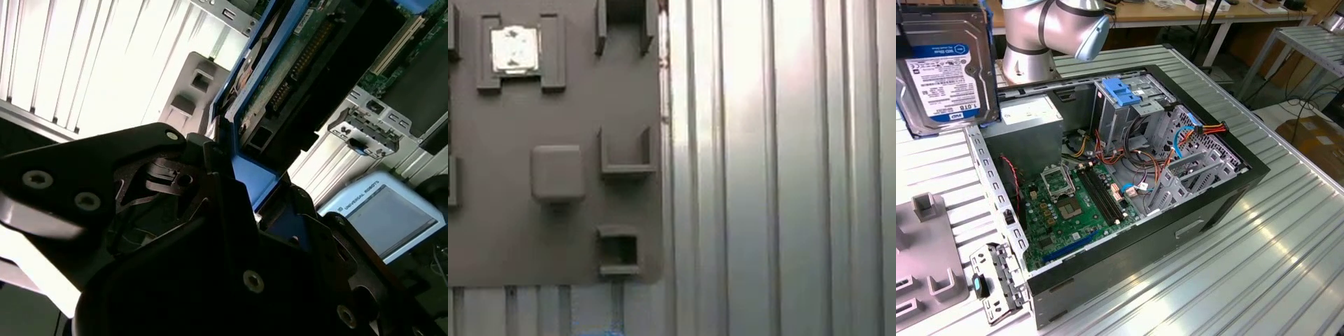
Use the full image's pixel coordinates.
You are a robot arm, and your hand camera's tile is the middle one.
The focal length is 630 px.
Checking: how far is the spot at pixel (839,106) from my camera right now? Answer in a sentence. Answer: From the lens, the spot at pixel (839,106) is about 51.3 cm away.
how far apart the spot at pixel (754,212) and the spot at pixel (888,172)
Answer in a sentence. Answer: The distance from the spot at pixel (754,212) to the spot at pixel (888,172) is 10.9 cm.
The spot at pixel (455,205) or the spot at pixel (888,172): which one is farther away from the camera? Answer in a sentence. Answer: Between the spot at pixel (455,205) and the spot at pixel (888,172), the greater distance from the camera belongs to the spot at pixel (888,172).
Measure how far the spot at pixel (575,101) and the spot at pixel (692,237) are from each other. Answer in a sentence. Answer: The direct distance between the spot at pixel (575,101) and the spot at pixel (692,237) works out to 13.5 cm.
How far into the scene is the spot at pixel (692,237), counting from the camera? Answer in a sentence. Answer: The distance between the lens and the spot at pixel (692,237) is 48.4 cm.
